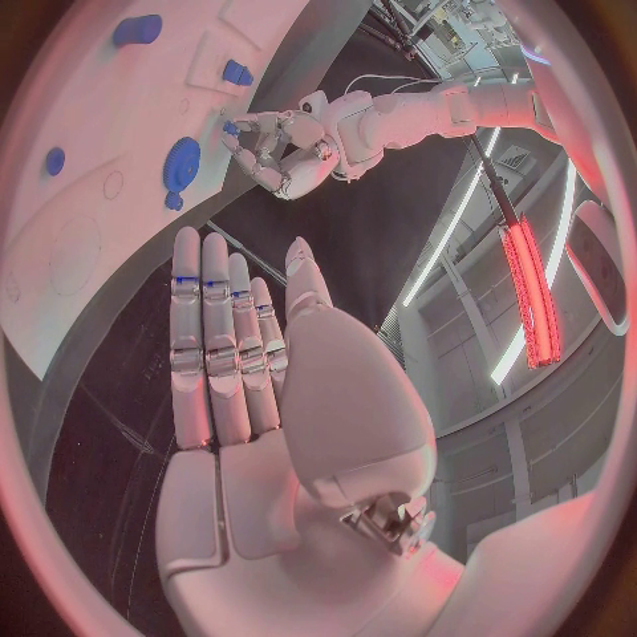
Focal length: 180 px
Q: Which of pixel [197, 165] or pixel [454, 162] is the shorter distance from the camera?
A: pixel [197, 165]
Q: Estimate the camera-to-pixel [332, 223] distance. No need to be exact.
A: about 90 centimeters
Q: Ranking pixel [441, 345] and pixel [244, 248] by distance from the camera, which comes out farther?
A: pixel [441, 345]
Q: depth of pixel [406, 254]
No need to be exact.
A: about 97 centimeters
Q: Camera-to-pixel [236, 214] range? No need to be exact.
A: about 86 centimeters
